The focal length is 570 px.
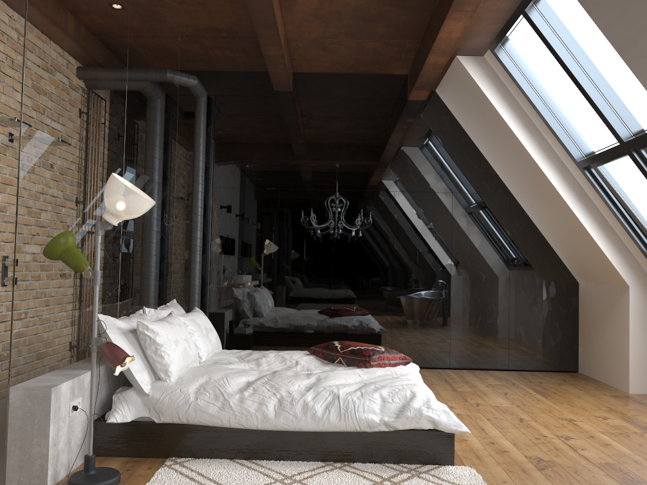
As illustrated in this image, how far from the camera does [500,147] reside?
597 cm

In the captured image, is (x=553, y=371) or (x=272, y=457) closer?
(x=272, y=457)

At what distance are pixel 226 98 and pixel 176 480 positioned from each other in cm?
471

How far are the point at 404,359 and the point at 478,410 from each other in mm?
832

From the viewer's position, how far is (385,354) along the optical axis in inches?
165

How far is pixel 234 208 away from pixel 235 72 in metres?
1.59

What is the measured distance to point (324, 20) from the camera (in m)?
5.20

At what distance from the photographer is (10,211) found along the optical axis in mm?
4647

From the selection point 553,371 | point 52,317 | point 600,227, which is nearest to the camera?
point 52,317

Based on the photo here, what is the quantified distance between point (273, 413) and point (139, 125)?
261 centimetres

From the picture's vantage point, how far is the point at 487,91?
5474 millimetres

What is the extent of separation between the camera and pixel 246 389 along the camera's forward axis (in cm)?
341

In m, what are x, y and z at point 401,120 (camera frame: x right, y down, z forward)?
(0.90, -1.41, 6.58)

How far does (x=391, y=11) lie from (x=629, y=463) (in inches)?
153

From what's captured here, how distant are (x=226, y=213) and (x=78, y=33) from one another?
10.7 ft

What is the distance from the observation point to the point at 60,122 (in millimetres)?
3261

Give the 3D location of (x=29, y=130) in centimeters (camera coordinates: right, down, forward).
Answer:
(-151, -57, 293)

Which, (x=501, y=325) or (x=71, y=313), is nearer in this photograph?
(x=71, y=313)

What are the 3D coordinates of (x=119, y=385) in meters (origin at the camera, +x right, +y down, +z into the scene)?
(-1.32, 0.93, 3.70)

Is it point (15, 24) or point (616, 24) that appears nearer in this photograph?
point (616, 24)

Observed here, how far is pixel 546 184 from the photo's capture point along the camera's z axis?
5.56 m

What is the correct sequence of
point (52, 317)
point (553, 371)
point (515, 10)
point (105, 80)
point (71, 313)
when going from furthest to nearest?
point (553, 371), point (515, 10), point (105, 80), point (71, 313), point (52, 317)

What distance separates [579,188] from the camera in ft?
17.8
